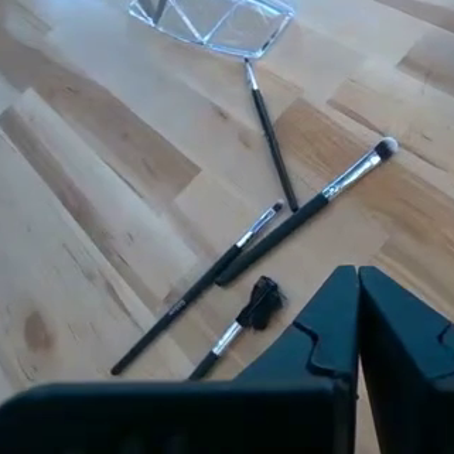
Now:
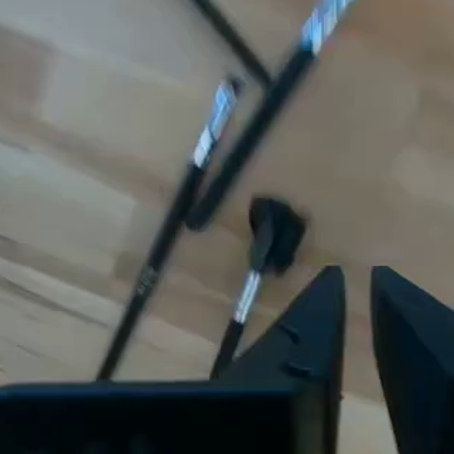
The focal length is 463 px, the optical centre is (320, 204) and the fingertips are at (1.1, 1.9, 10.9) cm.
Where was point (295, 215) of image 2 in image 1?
[278, 292]
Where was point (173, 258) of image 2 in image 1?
[198, 299]
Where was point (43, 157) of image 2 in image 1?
[165, 222]
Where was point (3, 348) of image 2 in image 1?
[84, 326]
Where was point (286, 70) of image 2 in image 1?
[308, 203]
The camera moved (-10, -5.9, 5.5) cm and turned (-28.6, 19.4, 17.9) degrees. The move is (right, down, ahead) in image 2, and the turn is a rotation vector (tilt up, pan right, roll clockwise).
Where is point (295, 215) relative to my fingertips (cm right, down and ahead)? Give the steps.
Same point in image 1: (278, 292)
Lens distortion: small
Corrected for the turn = (278, 292) rotated by (28.6, -19.4, -17.9) degrees = (99, 92)
Disparity in x = 99 - 295 = -196 px
Pixels from centre = 99 - 320 = -221 px
Depth = (focal length * move right - pixels from centre * move ahead) / disparity = (463 * (-10) - (-221) * 5.5) / (-196) = (-4630 - (-1215.5)) / (-196) = -3414.5 / (-196) = 17.4 cm
Right of the camera = (x - centre x) * depth / focal length = (295 - 320) * 17.4 / 463 = -0.9 cm
Down from the camera = (y - centre y) * depth / focal length = (215 - 204) * 17.4 / 463 = 0.4 cm
Offset = (right, down, depth) - fingertips = (-0.9, 0.4, 17.4) - (1.1, 1.9, 10.9) = (-2.0, -1.5, 6.5) cm
If I closed now, would that point be between the fingertips? no
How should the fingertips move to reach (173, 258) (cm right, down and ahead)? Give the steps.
Same point in image 1: (198, 299)
Lens distortion: small
Corrected for the turn = (198, 299) rotated by (28.6, -19.4, -17.9) degrees = (9, 128)
Disparity in x = 9 - 173 = -164 px
Pixels from centre = 9 - 320 = -311 px
Depth = (focal length * move right - pixels from centre * move ahead) / disparity = (463 * (-10) - (-311) * 5.5) / (-164) = (-4630 - (-1710.5)) / (-164) = -2919.5 / (-164) = 17.8 cm
Right of the camera = (x - centre x) * depth / focal length = (173 - 320) * 17.8 / 463 = -5.7 cm
Down from the camera = (y - centre y) * depth / focal length = (258 - 204) * 17.8 / 463 = 2.1 cm
Offset = (right, down, depth) - fingertips = (-5.7, 2.1, 17.8) - (1.1, 1.9, 10.9) = (-6.8, 0.2, 6.9) cm
If I closed now, would that point be between the fingertips? no
